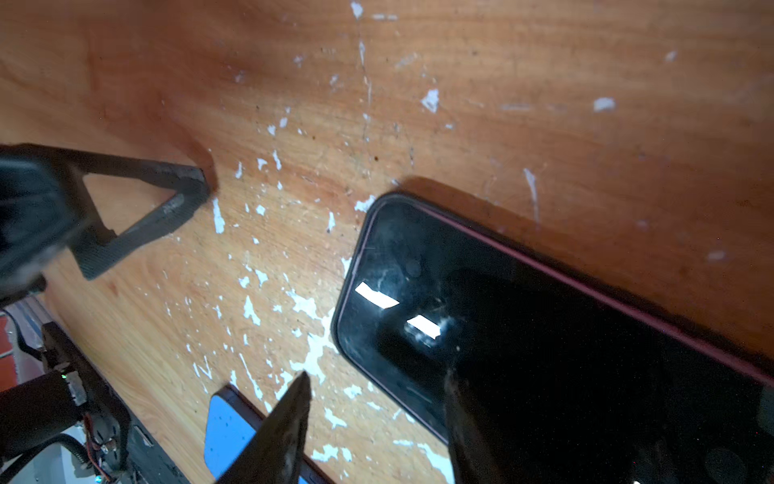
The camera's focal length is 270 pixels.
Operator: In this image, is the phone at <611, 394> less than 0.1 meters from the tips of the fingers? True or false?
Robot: True
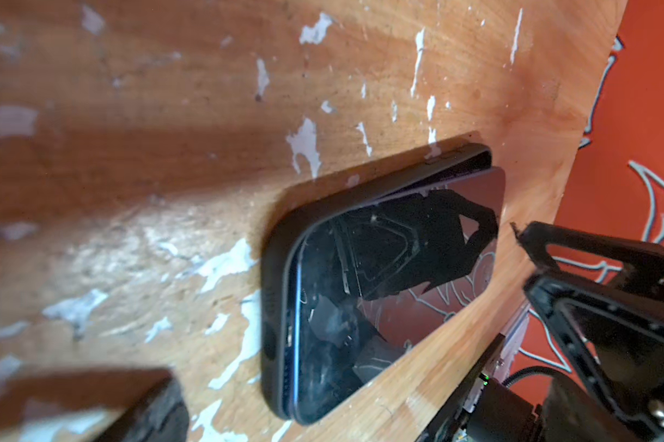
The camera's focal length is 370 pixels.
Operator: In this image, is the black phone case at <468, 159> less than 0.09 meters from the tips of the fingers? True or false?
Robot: False
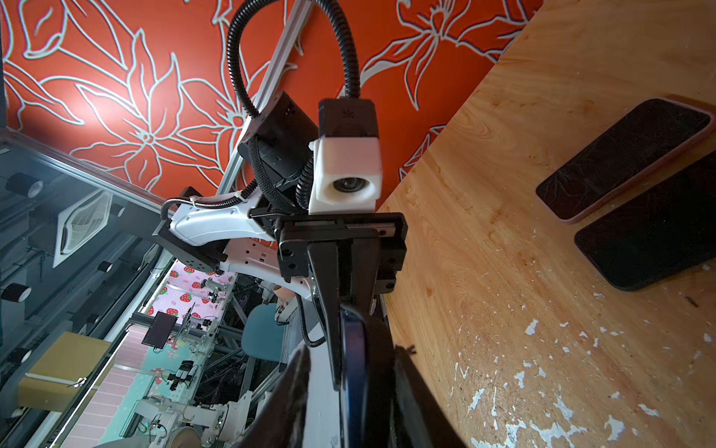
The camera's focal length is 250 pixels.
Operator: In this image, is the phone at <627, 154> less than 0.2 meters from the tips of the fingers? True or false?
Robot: False
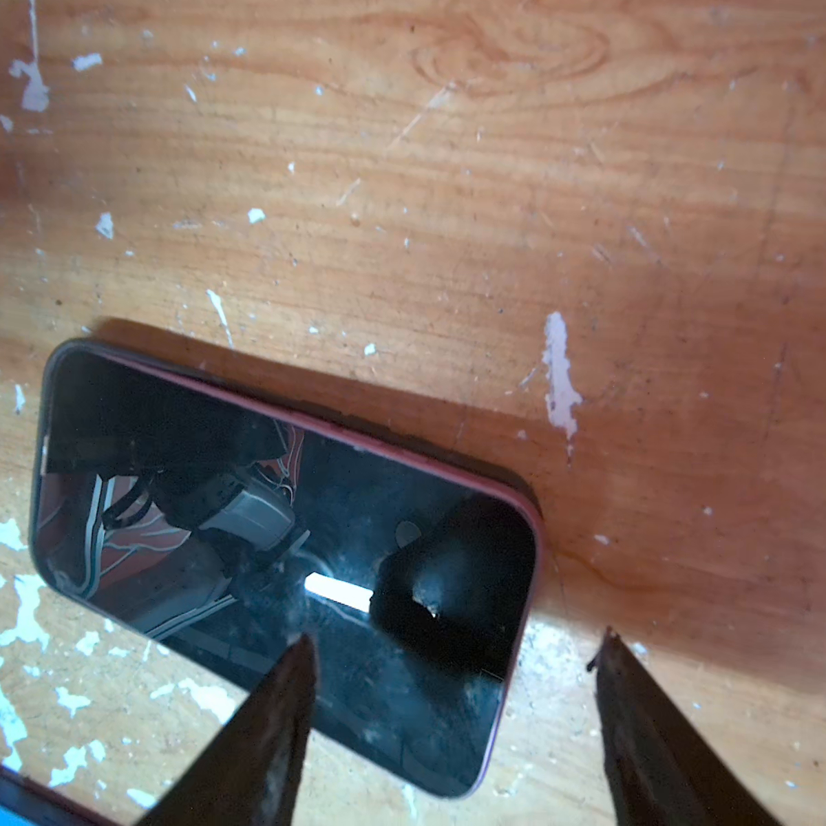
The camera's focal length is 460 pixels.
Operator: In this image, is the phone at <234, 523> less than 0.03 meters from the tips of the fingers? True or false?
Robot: False
